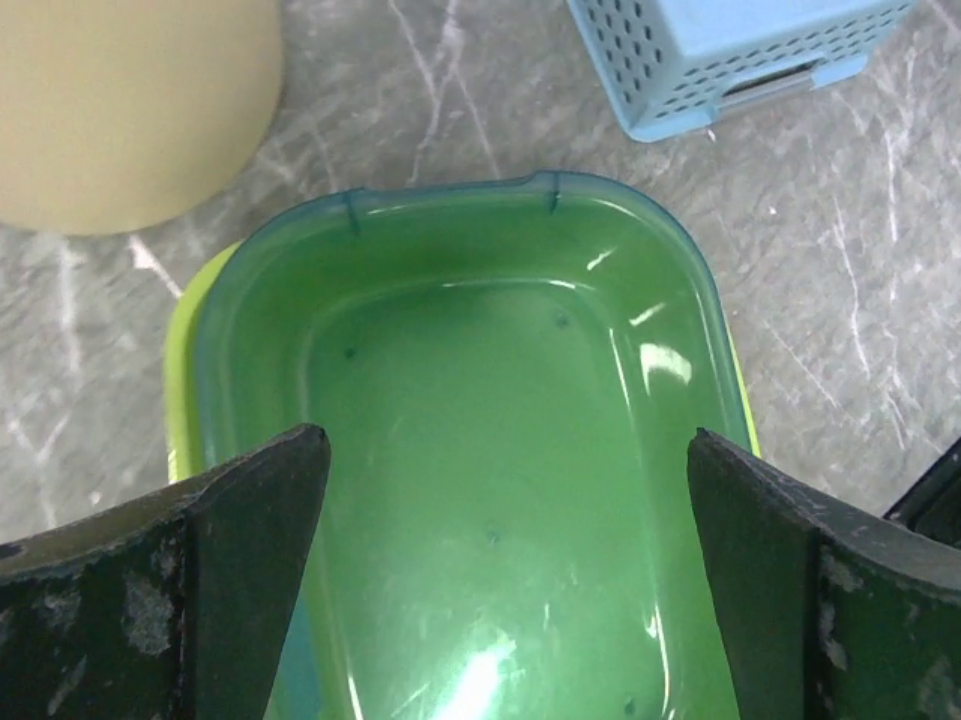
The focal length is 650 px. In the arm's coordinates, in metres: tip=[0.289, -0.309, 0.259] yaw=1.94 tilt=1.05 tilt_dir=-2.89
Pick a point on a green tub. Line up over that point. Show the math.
Green tub: pixel (497, 344)
Going straight down, the gripper lands at: (435, 454)
Error right in the image ≈ 0.035 m
Error up in the image ≈ 0.067 m
Image right, in the arm's axes = (cos(yaw), sin(yaw)) = (cos(1.94), sin(1.94)) = (-0.361, 0.933)
Image up, in the arm's axes = (-sin(yaw), cos(yaw)) = (-0.933, -0.361)
Move = error right * image right + error up * image up = 0.035 * (-0.361, 0.933) + 0.067 * (-0.933, -0.361) = (-0.075, 0.008) m
Target = tip + move = (0.289, -0.309) + (-0.075, 0.008) = (0.214, -0.301) m
Distance to move = sqrt((-0.075)^2 + 0.008^2) = 0.075 m
Lined up before moving (within 0.02 m)? 0.075 >= 0.02, so no
